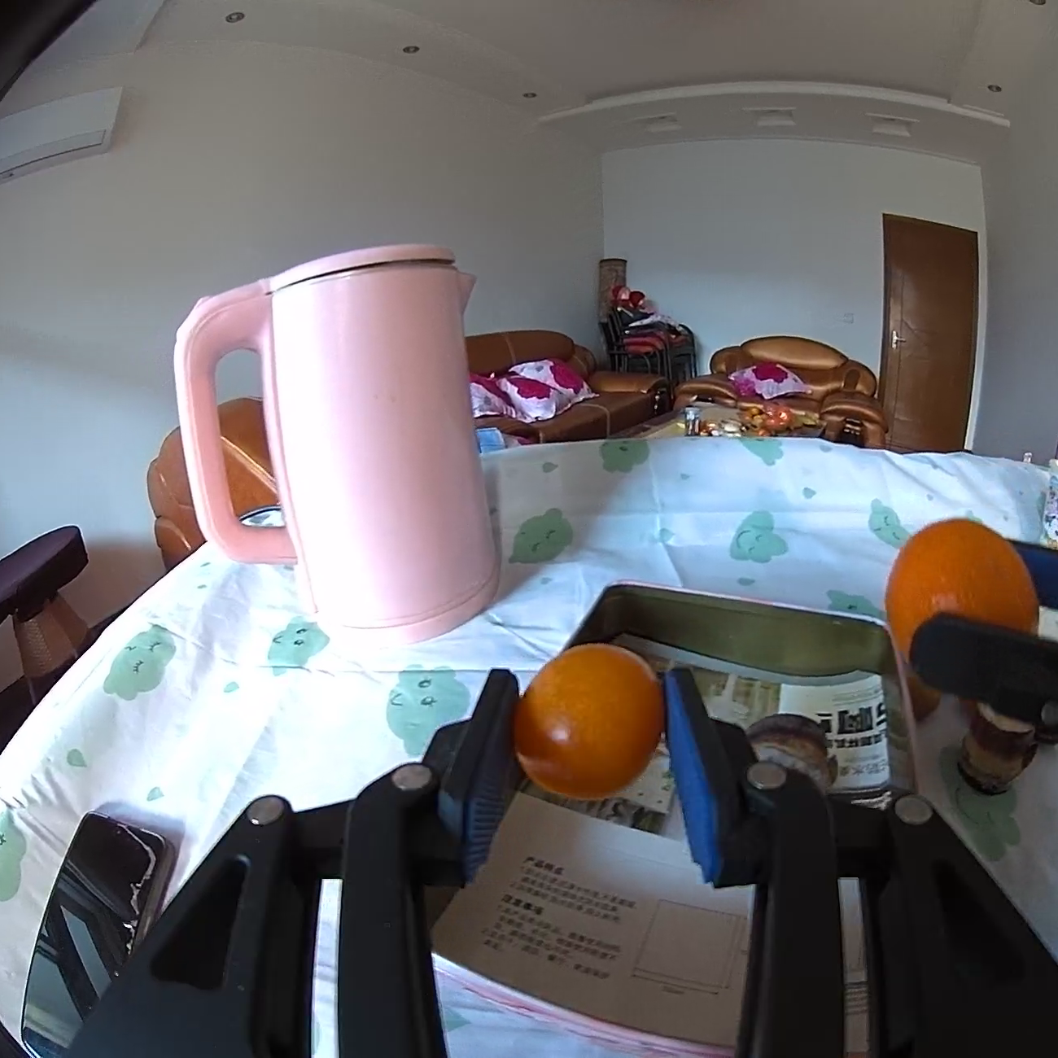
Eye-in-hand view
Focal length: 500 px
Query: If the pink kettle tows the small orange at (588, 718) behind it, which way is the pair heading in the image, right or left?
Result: left
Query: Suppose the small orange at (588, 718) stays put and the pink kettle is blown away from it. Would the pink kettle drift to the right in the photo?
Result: no
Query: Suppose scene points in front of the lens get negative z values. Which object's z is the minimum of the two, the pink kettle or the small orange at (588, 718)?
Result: the pink kettle
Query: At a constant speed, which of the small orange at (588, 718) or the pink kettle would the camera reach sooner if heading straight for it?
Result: the small orange
